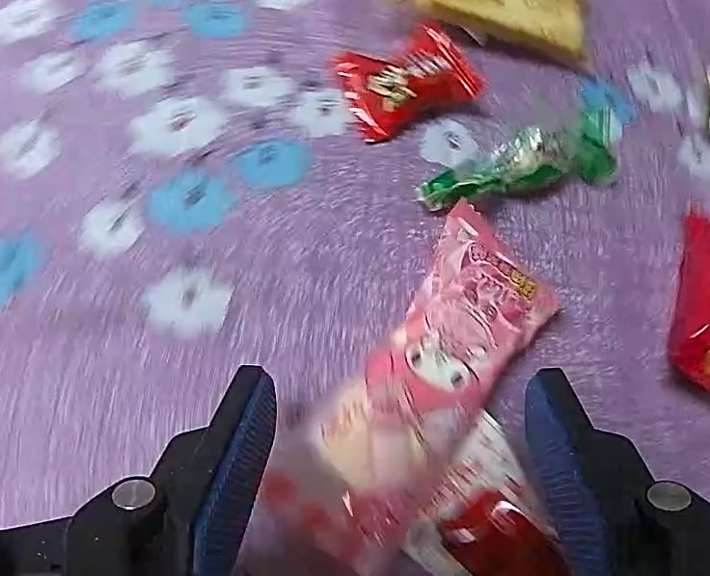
Find the difference in distance from the camera, the surface at (204,39) versus the surface at (32,494). Approx. 6 cm
Find the difference in distance from the camera, the surface at (534,117) versus the surface at (434,304). Approx. 5 cm
Find the difference in distance from the camera, the surface at (578,186) versus the surface at (335,338). Approx. 3 cm
